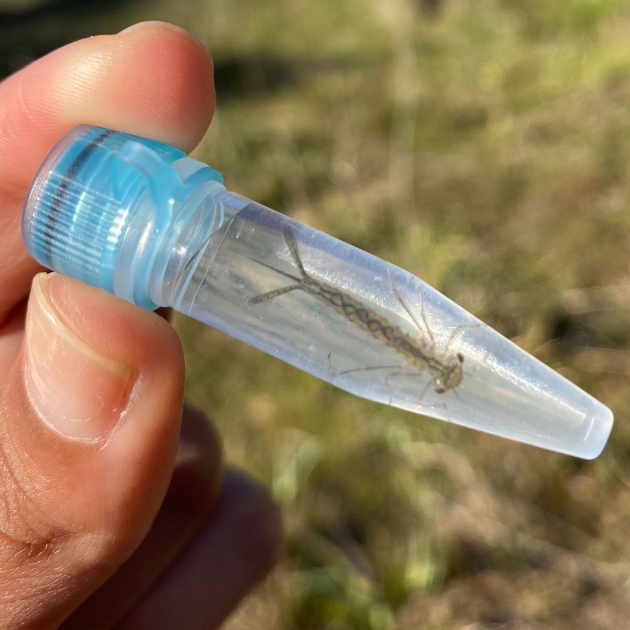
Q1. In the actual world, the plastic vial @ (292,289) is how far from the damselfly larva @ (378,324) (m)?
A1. about 0.007 m

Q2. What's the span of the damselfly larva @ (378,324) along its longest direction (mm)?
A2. about 16 mm

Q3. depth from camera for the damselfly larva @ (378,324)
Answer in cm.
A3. about 7.5 cm

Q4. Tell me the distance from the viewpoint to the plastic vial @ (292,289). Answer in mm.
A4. about 75 mm

